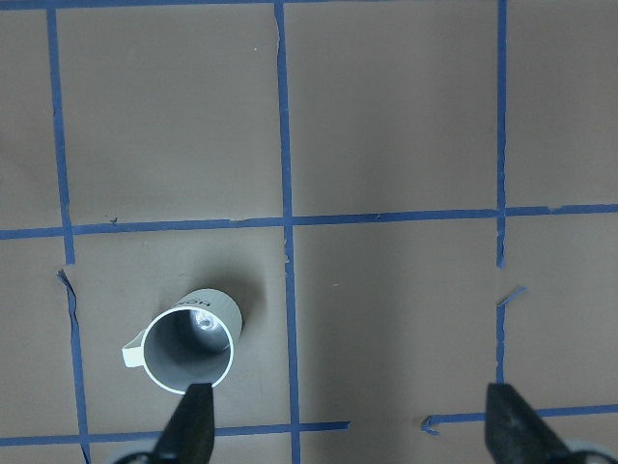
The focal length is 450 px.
[request] Please check if the cup's width goes beyond 20 cm. Answer yes or no.
[reply] No.
[request] i need the depth for the cup
Report lengths in cm. Digits only.
[reply] 49.4
